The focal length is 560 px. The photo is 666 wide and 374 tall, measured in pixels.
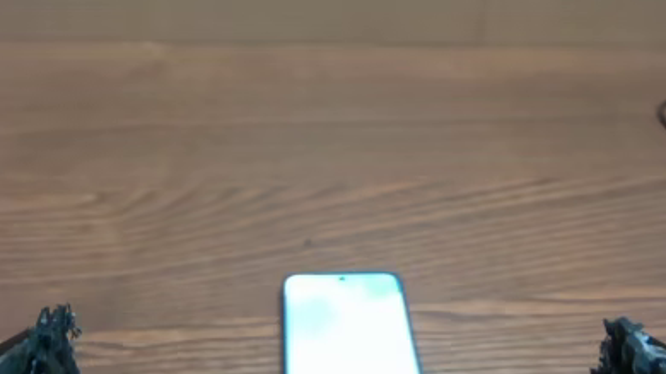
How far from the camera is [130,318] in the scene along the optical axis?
33.3 centimetres

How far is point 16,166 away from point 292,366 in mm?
274

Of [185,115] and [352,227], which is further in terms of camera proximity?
[185,115]

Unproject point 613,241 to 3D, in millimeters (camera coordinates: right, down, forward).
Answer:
(213, 41, 418)

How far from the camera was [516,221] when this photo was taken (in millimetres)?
426

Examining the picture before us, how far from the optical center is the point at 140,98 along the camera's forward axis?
51.5 cm

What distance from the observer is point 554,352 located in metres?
0.337

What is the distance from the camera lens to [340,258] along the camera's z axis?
38.2 centimetres

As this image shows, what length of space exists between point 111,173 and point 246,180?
10.3cm

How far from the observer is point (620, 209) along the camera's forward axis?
0.447 m

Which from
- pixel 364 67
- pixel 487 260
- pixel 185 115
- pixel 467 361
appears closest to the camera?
pixel 467 361

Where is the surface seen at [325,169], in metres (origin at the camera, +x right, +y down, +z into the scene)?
(-0.006, -0.014, 0.456)

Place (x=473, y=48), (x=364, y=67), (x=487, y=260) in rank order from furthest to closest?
1. (x=473, y=48)
2. (x=364, y=67)
3. (x=487, y=260)

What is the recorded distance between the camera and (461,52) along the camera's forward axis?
64.6 centimetres

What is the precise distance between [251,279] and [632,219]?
30.3 cm

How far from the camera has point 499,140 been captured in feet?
1.675

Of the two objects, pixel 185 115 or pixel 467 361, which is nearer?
pixel 467 361

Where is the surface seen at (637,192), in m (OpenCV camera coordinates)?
(0.260, 0.004, 0.467)

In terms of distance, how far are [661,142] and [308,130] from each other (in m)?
0.344

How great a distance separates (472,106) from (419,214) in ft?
0.591

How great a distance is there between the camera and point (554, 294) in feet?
1.224

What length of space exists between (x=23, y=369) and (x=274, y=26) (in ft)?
1.877

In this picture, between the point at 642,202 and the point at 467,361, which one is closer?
the point at 467,361
